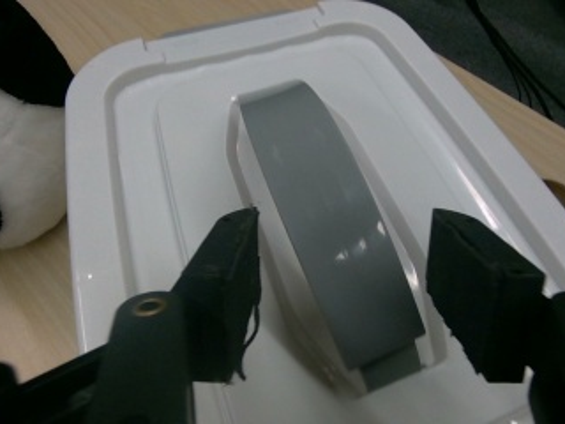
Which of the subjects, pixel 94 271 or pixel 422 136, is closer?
pixel 94 271

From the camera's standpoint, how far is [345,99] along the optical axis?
20.1 centimetres

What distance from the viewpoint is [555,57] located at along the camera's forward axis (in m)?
1.313

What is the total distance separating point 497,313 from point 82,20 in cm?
49.1

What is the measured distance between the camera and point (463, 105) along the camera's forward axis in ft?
0.616

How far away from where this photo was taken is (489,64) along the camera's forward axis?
1.299 metres

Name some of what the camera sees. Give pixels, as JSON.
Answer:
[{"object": "flat grey handle", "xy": [327, 219]}]

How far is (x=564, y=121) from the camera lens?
1158 mm

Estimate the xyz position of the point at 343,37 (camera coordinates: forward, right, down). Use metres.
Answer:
(0.223, 0.036, -0.102)

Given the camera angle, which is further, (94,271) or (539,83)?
(539,83)

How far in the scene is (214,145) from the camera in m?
0.201

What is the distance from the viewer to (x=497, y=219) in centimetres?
16.8

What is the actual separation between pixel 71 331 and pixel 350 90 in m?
0.228

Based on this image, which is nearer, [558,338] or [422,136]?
[558,338]

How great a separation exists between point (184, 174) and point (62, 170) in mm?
118

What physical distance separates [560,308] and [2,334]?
30.4 cm

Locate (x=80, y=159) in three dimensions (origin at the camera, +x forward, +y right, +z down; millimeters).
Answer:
(191, -96, -25)

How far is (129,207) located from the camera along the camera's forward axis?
18.5cm
